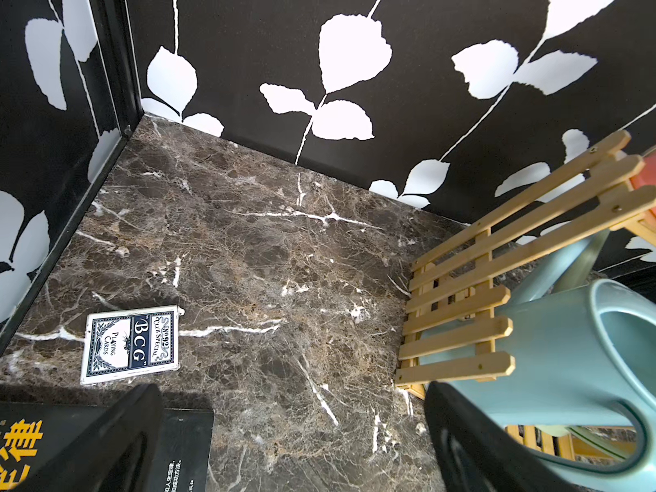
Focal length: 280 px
How much should the claw move across and up or down to aim at the black book, in millimeters? A rough figure will do. Spell it out.
Two hundred forty-one millimetres to the left; one hundred sixty-one millimetres down
Compute the depth of the black book in camera coordinates. Give it in millimeters. A rough figure will do. Spell it out.
Two hundred thirty-six millimetres
